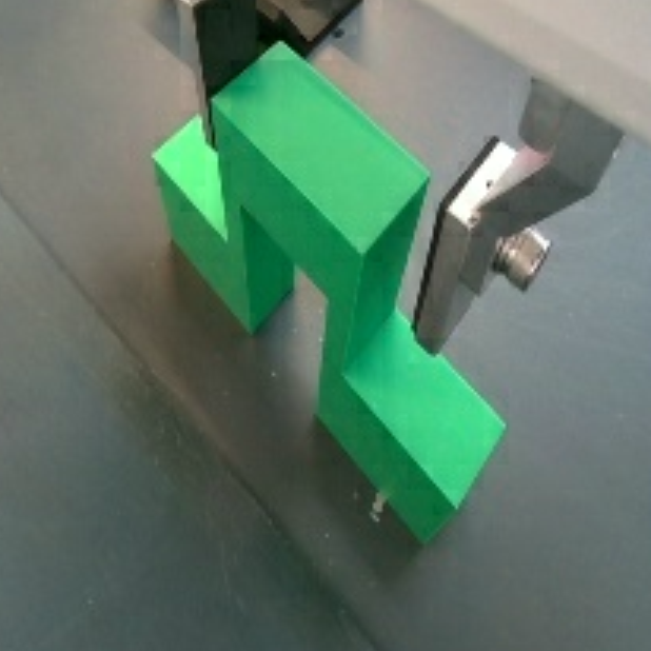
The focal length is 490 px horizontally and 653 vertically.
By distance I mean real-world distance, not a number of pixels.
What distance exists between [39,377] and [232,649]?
0.322ft

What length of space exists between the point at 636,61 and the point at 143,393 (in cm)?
18.1

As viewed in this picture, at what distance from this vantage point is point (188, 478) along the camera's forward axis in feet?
0.583

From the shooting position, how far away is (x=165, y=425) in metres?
0.192

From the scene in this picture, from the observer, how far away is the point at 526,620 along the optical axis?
0.193m

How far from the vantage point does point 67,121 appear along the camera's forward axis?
0.273 m

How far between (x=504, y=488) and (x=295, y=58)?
15.4 centimetres

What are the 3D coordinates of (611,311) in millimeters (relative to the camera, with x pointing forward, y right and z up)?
(249, 141, 5)

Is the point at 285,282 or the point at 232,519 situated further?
the point at 285,282

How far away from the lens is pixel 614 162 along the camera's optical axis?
287 mm

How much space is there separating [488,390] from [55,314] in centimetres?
19.1

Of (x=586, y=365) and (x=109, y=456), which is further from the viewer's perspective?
(x=586, y=365)

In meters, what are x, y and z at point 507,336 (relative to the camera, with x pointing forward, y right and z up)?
(0.240, 0.086, -0.004)

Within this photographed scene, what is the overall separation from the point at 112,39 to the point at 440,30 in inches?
8.34

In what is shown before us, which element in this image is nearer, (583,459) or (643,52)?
(643,52)

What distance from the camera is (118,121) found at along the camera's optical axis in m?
0.275

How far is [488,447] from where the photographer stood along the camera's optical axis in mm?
169

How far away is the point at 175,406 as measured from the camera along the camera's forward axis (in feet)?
0.703

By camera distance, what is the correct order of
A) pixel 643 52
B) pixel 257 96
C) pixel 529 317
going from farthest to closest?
pixel 529 317
pixel 257 96
pixel 643 52

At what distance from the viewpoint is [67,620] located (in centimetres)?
12.2

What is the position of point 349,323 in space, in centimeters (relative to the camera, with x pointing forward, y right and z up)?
(15.5, 0.7, 0.0)

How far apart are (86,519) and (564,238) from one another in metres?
0.243

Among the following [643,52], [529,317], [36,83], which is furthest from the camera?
[36,83]
